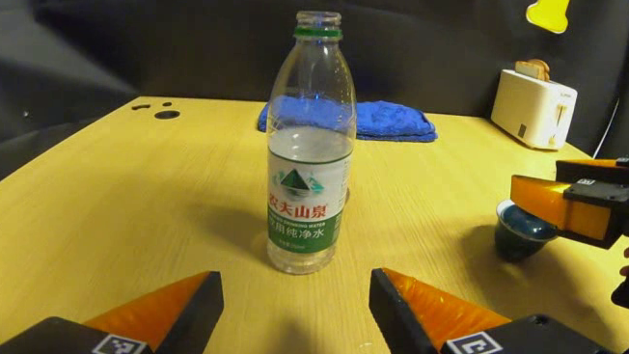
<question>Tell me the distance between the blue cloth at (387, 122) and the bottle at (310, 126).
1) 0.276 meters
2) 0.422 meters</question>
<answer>2</answer>
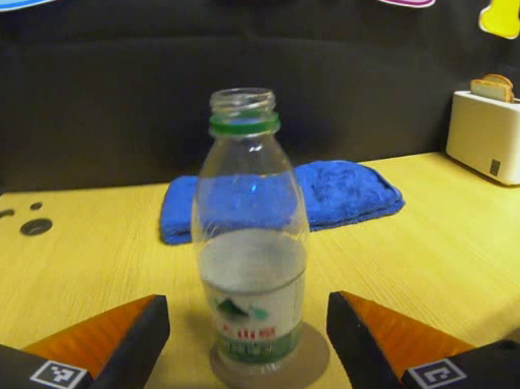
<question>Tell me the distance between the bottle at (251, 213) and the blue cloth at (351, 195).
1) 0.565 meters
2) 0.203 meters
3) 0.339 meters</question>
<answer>3</answer>
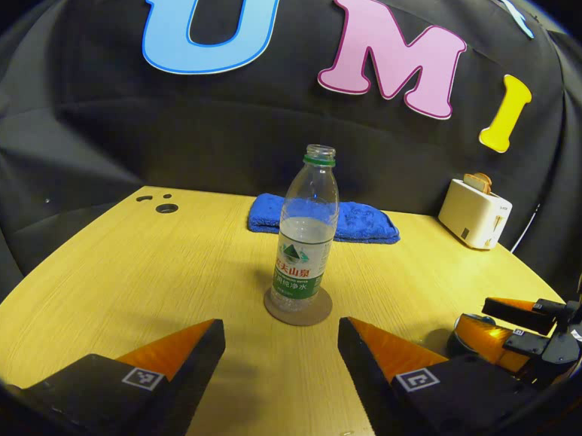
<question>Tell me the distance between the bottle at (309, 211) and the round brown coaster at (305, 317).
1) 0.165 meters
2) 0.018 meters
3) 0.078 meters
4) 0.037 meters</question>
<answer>1</answer>
